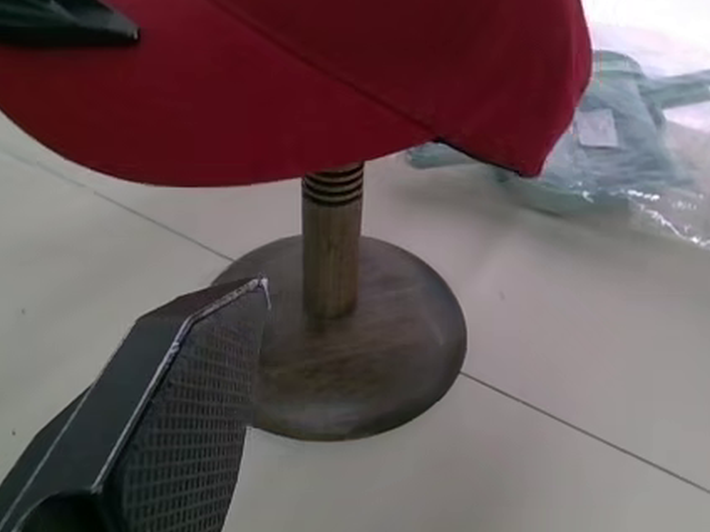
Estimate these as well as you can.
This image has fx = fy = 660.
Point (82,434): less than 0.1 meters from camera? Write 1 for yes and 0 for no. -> 1
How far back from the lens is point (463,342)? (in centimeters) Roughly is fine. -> It's 37 centimeters away.
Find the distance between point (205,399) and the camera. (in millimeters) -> 78 millimeters.
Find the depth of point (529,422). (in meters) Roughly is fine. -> The depth is 0.33 meters.
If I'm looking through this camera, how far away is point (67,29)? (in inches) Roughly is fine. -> 8 inches.
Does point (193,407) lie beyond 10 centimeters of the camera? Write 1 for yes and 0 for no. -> 0
